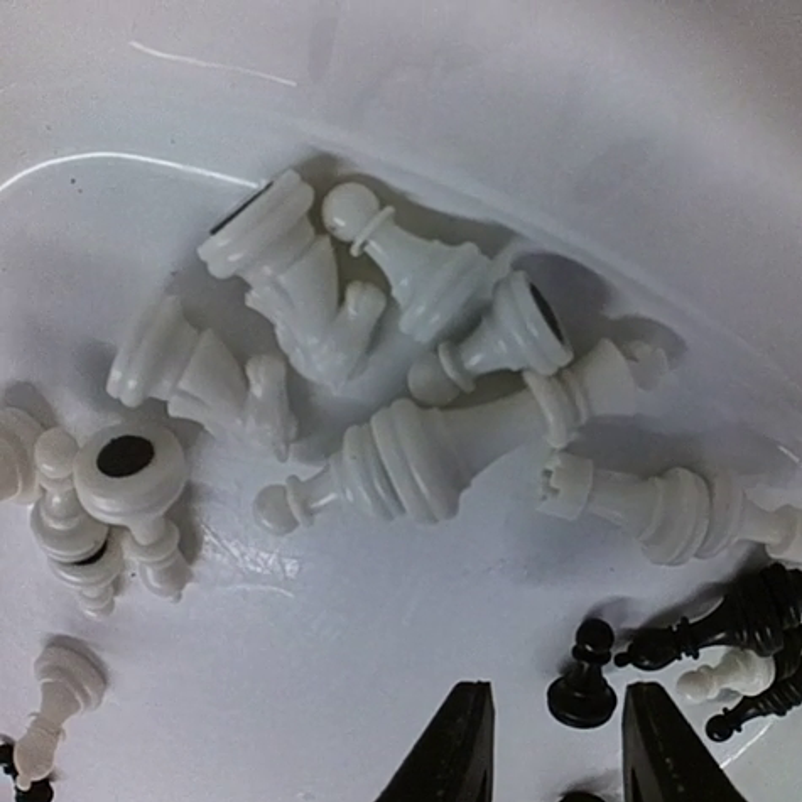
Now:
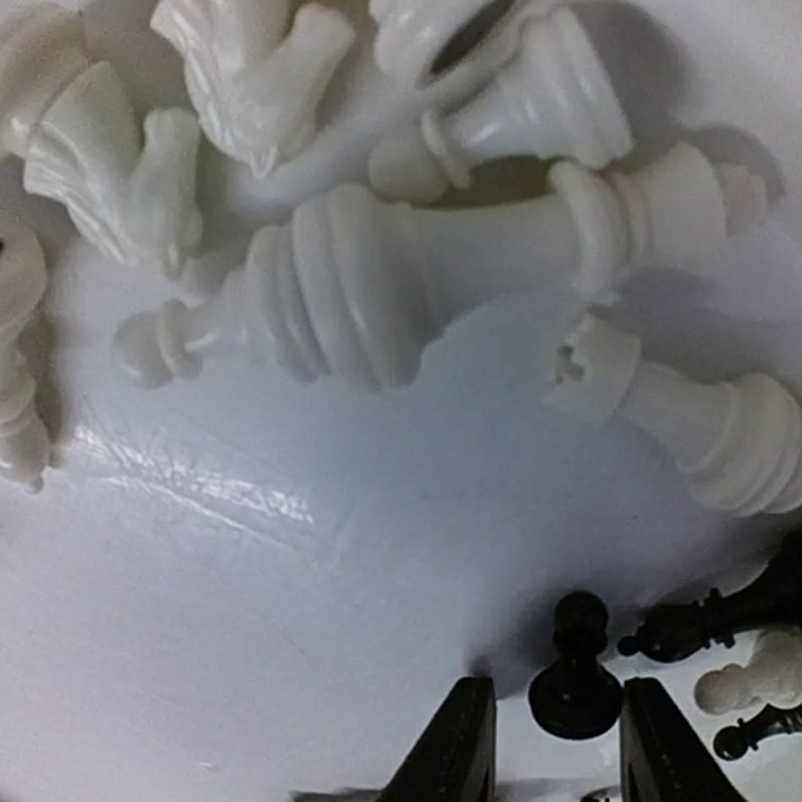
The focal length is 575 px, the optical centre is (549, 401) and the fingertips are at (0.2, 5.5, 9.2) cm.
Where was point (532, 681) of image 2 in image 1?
[550, 685]
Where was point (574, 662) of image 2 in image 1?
[586, 667]
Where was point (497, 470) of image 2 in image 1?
[510, 549]
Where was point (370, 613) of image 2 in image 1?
[433, 658]
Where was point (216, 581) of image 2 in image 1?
[315, 648]
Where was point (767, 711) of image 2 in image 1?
[744, 700]
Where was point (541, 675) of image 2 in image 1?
[557, 680]
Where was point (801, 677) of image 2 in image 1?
[759, 672]
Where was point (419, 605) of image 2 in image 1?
[466, 645]
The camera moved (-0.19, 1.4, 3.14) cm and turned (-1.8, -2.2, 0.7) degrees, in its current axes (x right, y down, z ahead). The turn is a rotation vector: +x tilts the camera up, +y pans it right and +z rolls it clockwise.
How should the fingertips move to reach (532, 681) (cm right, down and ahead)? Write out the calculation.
Match in image 1: (550, 685)
Lens distortion: too large to triangulate
Depth by eye ~ 9.0 cm
Right of the camera ~ -0.3 cm
Down from the camera ~ 4.8 cm
Offset = (right, down, depth) - fingertips = (-0.3, 4.8, 9.0) - (0.2, 5.5, 9.2) = (-0.5, -0.7, -0.2) cm
Between the fingers? yes
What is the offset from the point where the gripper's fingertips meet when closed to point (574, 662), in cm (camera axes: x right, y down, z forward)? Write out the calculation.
Match in image 1: (586, 667)
Lens distortion: too large to triangulate
Depth by eye ~ 8.4 cm
Right of the camera ~ 0.4 cm
Down from the camera ~ 4.1 cm
Offset = (right, down, depth) - fingertips = (0.4, 4.1, 8.4) - (0.2, 5.5, 9.2) = (0.2, -1.4, -0.8) cm
Between the fingers? maybe
